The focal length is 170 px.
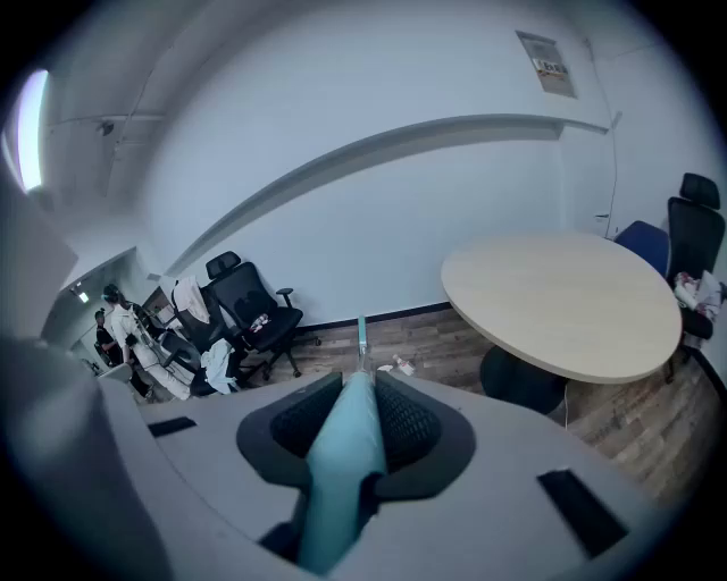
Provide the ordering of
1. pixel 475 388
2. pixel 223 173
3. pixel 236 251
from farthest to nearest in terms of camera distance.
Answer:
pixel 236 251
pixel 223 173
pixel 475 388

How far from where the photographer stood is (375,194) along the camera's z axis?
1137 millimetres

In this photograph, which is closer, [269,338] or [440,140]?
[440,140]

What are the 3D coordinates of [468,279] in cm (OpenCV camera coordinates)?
(38.0, -3.2, 55.8)

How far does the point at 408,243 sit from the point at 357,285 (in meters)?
0.585

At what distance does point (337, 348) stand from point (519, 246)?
156.2 cm

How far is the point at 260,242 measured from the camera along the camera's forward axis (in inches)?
57.49

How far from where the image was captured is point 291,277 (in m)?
1.614

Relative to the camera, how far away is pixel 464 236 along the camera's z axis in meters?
1.186

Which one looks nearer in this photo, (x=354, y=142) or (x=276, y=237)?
(x=354, y=142)

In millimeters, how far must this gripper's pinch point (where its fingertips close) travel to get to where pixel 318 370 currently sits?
1505

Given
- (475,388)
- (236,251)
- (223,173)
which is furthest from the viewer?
(236,251)

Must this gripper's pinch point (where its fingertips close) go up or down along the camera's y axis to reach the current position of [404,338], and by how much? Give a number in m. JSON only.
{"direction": "down", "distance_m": 0.380}

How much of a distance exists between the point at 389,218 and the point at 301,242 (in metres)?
0.764

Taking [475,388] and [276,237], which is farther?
[276,237]

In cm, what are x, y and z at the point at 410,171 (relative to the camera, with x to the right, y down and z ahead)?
(32.8, -80.7, 102.1)

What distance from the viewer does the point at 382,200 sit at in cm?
115.0

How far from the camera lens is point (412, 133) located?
880 mm

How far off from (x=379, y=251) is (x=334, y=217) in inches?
17.72

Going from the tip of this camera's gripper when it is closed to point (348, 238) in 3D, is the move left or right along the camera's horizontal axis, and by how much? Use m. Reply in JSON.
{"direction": "left", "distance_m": 0.114}

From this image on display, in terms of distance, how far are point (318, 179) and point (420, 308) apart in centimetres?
140.8

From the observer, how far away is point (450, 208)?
1.100m

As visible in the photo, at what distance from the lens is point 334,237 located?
1349 millimetres

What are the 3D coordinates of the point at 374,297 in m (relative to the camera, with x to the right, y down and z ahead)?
(0.105, 0.087, 1.595)

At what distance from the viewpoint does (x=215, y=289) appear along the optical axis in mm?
1230

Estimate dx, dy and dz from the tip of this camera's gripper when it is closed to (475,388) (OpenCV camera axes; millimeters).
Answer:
(693, 559, 738)

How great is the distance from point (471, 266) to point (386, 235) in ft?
2.546
